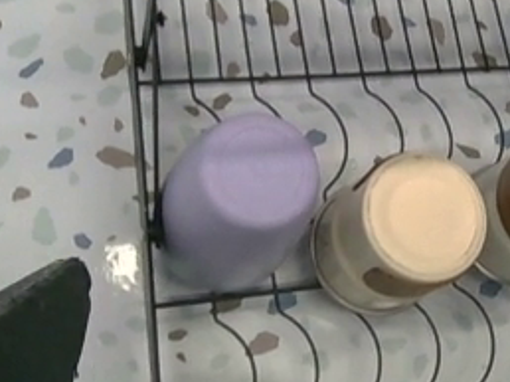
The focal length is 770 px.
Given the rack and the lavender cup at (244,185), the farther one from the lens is the rack.
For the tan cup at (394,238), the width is 62 millimetres.
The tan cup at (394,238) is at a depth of 360 millimetres.
